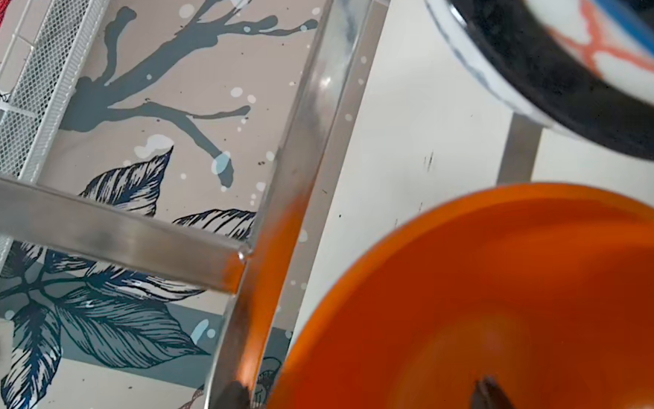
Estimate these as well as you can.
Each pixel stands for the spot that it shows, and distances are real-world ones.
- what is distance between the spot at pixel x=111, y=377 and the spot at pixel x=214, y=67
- about 36.6 cm
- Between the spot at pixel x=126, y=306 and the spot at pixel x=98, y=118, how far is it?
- about 21.3 cm
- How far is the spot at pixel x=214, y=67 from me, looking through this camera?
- about 63.5 cm
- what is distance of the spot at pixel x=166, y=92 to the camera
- about 62.5 cm
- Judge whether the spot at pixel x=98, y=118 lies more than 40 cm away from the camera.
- yep
